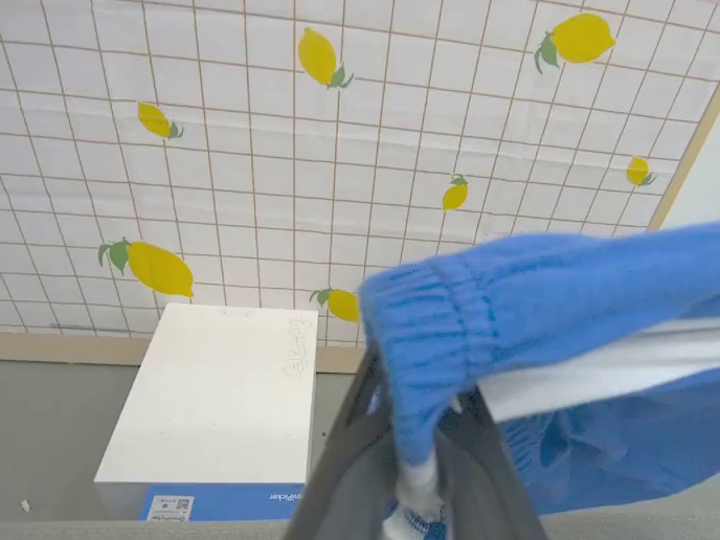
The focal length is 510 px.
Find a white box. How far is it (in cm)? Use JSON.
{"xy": [208, 444], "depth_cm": 57.1}
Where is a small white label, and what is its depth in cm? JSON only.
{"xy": [171, 507], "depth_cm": 52.1}
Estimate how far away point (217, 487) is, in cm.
53.9
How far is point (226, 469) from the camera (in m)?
0.551
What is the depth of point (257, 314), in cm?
73.9
